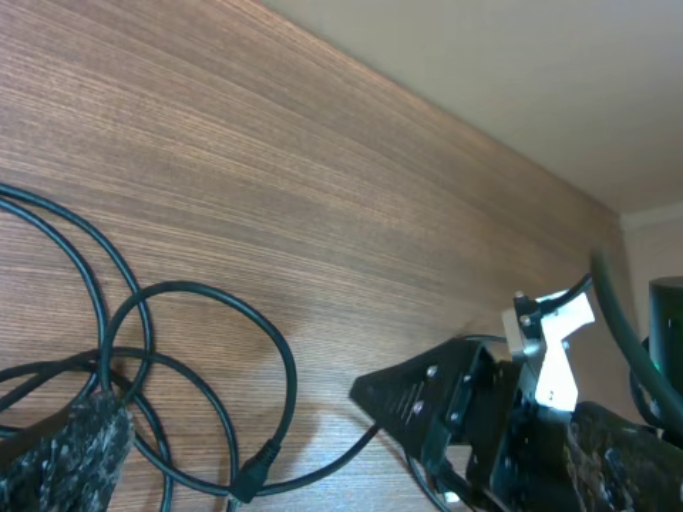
1. Give me the depth of the spot at (135, 255). Reply in plain English.
Approximately 30.6 cm.
2. For this image, determine the depth of the spot at (14, 417). Reply in plain English.
Looks like 24.8 cm.
3. which one is more distant the spot at (218, 238) or the spot at (411, 450)
Reply in plain English.
I'd go with the spot at (218, 238).
4. Determine the distance from the spot at (306, 441) to the spot at (565, 36). Reply in plain English.
Estimated: 45.2 cm.
5. How much further away from here is the spot at (565, 36) than the spot at (158, 27)? Reply in plain English.
Roughly 9.9 cm.
6. Say the depth of the spot at (306, 441). Reply in plain English.
Maybe 35.0 cm.
